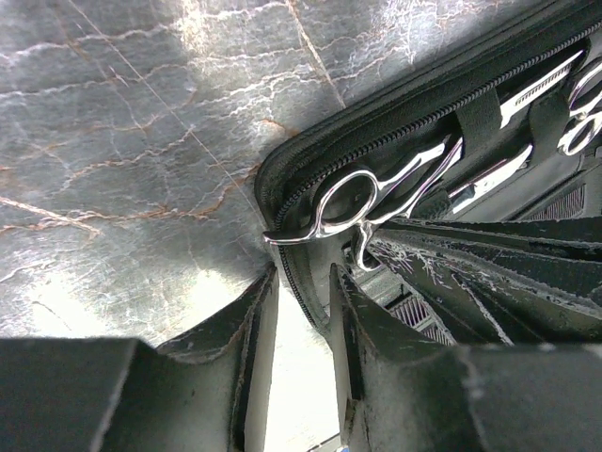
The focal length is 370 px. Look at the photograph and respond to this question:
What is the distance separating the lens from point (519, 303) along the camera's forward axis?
4.13 inches

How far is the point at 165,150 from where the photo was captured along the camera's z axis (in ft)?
0.316

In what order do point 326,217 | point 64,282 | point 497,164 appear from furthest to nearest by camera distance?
point 497,164, point 326,217, point 64,282

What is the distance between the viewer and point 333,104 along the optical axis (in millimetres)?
115

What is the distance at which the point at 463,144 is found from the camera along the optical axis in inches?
5.46

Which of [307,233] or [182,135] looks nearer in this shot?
[182,135]

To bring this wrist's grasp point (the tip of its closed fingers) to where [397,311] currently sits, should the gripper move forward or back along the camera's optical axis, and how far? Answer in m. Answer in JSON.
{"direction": "forward", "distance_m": 0.054}

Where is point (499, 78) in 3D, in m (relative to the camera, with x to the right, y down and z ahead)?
(0.064, -0.050, 0.121)

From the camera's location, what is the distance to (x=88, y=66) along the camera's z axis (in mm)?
77

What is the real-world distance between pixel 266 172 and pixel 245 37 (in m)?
0.038

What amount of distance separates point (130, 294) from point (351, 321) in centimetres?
7.4

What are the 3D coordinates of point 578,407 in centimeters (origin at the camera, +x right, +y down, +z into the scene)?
(2.3, 1.5, 3.1)

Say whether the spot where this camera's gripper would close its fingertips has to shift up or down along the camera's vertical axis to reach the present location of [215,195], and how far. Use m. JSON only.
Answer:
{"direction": "up", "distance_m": 0.028}

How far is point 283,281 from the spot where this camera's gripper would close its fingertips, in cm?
1.2

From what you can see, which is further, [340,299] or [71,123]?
[340,299]

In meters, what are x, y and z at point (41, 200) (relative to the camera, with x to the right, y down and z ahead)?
(-0.064, -0.007, 0.088)

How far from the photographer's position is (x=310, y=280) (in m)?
0.151

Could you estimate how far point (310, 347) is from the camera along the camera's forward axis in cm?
20.8

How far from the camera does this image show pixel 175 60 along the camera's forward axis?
8.5cm

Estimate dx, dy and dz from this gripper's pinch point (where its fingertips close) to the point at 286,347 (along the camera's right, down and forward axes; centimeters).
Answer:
(-0.9, 4.4, 4.4)

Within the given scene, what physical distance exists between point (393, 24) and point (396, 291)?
13.4cm

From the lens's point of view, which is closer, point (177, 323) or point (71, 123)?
point (71, 123)

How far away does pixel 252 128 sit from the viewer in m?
0.106

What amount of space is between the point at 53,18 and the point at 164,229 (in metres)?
0.058

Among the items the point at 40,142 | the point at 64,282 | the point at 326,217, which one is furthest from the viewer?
the point at 326,217

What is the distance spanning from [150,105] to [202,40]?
0.065 ft

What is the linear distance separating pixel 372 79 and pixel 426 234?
5.6 cm
